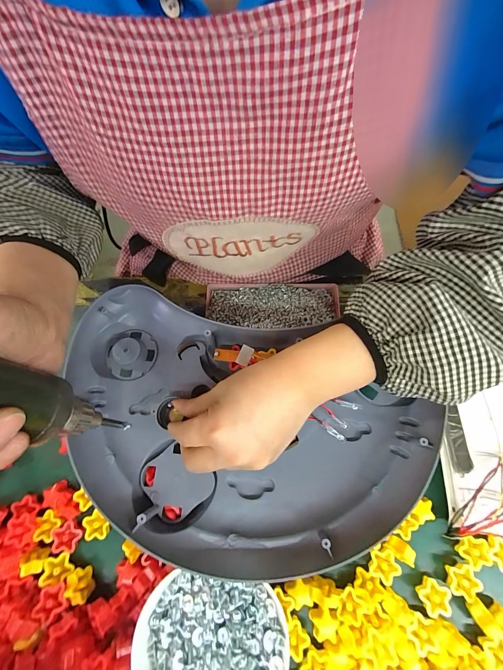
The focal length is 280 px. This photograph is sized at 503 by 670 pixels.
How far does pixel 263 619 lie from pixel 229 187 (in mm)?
312

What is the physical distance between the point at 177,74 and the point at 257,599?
0.34 meters

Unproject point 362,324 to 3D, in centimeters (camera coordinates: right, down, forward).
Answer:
(7.8, -0.8, 19.6)

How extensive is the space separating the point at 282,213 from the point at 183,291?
0.677 feet

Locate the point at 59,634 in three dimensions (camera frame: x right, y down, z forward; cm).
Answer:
(-15.6, 24.3, 22.5)

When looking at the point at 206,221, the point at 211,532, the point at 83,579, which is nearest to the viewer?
the point at 206,221

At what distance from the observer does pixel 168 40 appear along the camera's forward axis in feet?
0.41

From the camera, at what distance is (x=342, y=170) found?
0.539ft

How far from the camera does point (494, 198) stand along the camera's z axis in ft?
0.53

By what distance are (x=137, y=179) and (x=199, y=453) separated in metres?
0.19

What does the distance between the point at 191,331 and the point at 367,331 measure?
0.554 feet

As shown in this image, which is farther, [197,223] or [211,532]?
[211,532]

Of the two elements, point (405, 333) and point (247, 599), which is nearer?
point (405, 333)

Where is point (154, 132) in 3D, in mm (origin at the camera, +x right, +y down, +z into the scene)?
(-54, -113, 155)

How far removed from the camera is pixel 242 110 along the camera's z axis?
0.15 m

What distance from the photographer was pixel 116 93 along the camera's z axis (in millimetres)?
143

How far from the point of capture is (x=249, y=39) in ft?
0.39

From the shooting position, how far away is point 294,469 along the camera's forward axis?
0.822ft

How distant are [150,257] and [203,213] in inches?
8.07

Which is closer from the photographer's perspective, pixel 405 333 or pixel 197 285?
pixel 405 333

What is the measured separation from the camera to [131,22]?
120 millimetres

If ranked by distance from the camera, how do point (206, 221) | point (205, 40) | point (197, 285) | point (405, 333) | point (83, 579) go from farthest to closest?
point (197, 285), point (83, 579), point (206, 221), point (405, 333), point (205, 40)

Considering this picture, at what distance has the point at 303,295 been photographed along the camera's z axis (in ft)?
1.10
